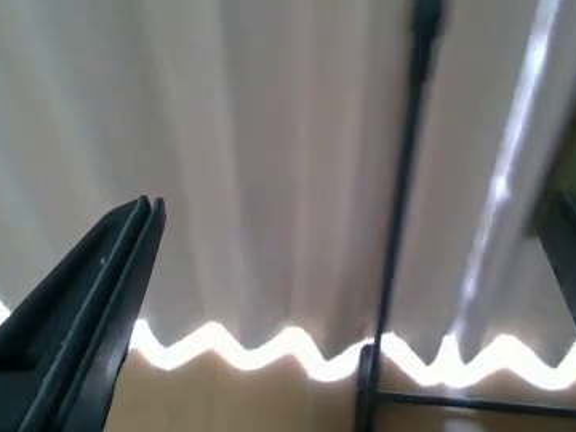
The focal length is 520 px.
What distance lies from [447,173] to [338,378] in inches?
20.75

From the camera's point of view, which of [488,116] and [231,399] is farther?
[231,399]

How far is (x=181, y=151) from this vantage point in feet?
2.781

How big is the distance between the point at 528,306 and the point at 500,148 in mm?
424

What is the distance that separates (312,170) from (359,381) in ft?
1.575

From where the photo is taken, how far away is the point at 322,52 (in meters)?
0.707

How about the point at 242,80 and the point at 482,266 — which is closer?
the point at 242,80

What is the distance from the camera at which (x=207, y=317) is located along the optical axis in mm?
1156

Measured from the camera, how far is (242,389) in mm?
1088

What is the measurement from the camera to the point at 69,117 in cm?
77.9

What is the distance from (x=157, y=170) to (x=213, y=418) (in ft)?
1.686

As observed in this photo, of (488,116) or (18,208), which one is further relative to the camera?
(18,208)

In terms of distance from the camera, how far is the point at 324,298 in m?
1.023

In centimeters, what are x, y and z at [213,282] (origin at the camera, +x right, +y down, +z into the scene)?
(-15.0, 13.3, 105.7)

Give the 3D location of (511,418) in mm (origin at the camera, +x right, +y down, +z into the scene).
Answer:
(440, 400, 1004)

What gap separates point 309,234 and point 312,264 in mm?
75

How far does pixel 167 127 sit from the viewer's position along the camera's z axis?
0.818 m

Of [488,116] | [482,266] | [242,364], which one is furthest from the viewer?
[242,364]

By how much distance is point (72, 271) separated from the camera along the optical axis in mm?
125

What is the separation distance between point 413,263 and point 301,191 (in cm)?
24.3

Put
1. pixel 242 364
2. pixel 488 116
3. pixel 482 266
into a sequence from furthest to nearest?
pixel 242 364 → pixel 482 266 → pixel 488 116

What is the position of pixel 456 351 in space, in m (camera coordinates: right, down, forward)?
(0.343, 0.275, 1.049)

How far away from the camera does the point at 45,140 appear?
0.822 metres
